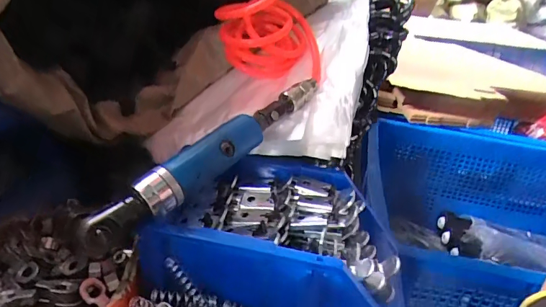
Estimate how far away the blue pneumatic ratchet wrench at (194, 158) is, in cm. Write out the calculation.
Edge pixels: (79, 251), (315, 82)
True size across the line of sight ≈ 25.9 cm
Size in the image = sqrt((315 - 79)^2 + (251 - 82)^2) = 290 px
Focal length ≈ 410 px
Depth = focal length * true size / size in the image = 410 * 25.9 / 290 = 36.6 cm
